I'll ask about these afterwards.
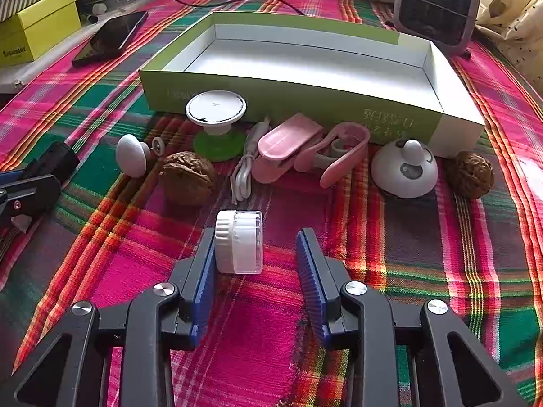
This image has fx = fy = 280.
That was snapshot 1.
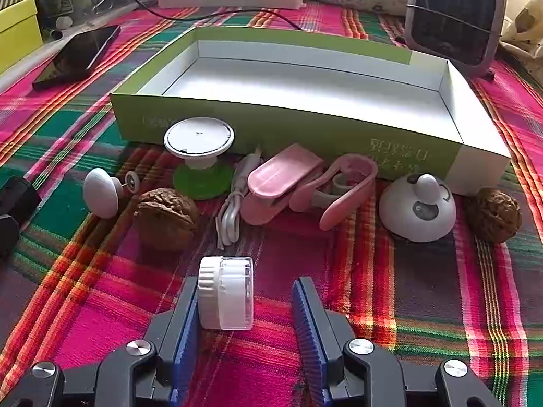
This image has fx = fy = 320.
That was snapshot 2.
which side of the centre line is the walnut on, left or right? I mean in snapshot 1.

Left.

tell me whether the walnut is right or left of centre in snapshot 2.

Left.

